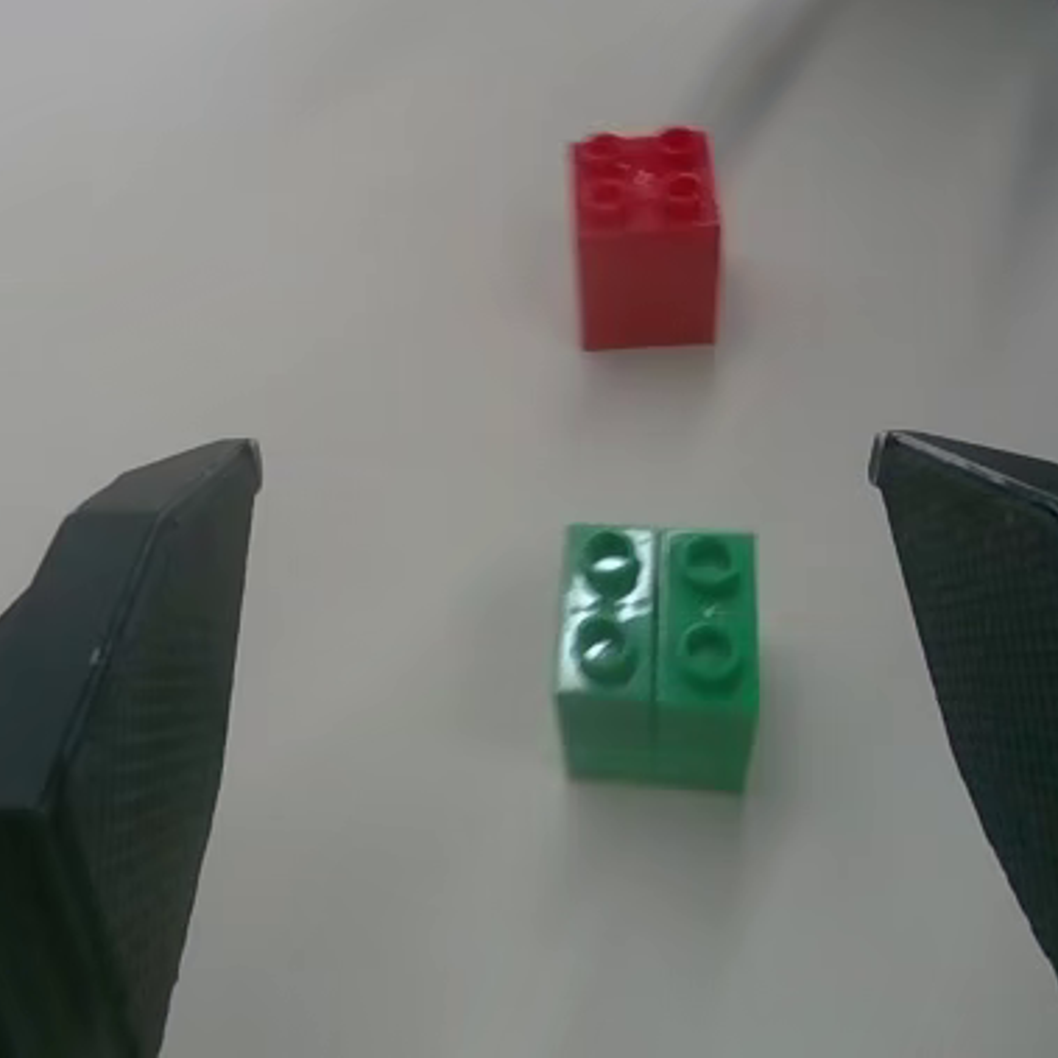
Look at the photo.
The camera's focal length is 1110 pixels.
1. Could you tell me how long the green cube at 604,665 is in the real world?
Approximately 4.2 cm.
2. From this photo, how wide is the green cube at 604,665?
Approximately 1.5 cm.
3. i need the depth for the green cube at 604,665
Approximately 16.8 cm.
